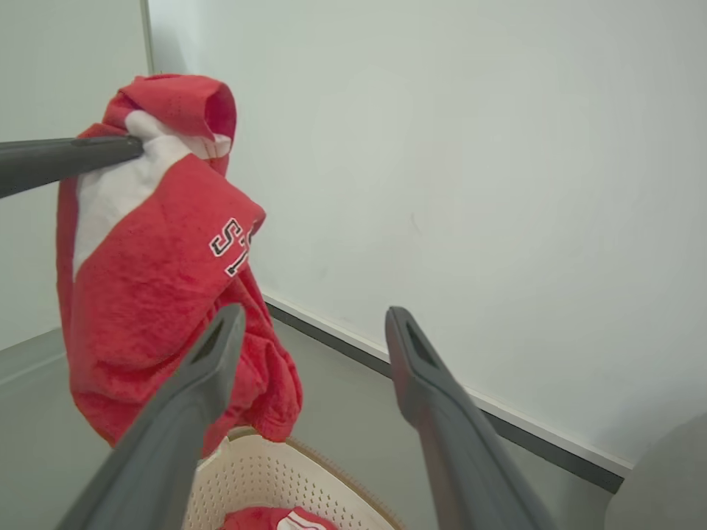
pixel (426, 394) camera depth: 7.8 centimeters
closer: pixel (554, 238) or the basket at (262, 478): The basket at (262, 478)
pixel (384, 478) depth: 59.9 centimeters
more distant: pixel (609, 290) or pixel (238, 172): Pixel (238, 172)
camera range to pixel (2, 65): 55.3 centimeters
